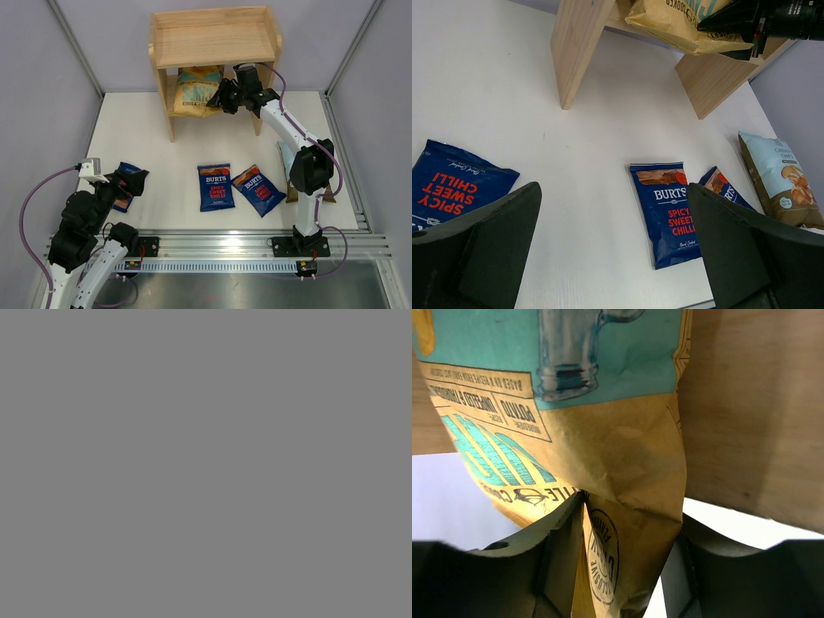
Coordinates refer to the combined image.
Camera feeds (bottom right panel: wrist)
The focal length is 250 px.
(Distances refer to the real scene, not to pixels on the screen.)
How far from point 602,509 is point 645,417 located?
0.041 metres

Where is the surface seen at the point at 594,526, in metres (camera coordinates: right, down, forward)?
(-0.011, 0.027, 0.113)

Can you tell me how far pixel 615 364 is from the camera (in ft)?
0.257

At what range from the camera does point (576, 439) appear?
88mm

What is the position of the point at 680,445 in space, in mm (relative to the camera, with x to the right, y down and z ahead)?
(23, -8, 97)

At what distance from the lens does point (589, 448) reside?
3.47 inches

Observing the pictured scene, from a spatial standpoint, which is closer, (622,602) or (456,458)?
(622,602)

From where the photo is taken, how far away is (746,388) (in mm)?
105

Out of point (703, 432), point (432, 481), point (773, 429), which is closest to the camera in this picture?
point (773, 429)

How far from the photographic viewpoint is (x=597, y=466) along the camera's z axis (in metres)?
0.090

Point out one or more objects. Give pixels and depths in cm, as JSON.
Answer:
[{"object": "bag", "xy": [605, 457], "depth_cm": 8.8}]

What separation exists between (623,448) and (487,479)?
12.3cm

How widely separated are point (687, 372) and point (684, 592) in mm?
96

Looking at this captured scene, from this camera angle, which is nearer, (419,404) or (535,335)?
(535,335)

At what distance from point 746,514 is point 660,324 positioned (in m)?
0.086

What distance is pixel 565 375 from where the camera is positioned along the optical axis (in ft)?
0.260

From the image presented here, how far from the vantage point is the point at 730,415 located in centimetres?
11.1

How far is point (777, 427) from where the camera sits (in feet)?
0.324
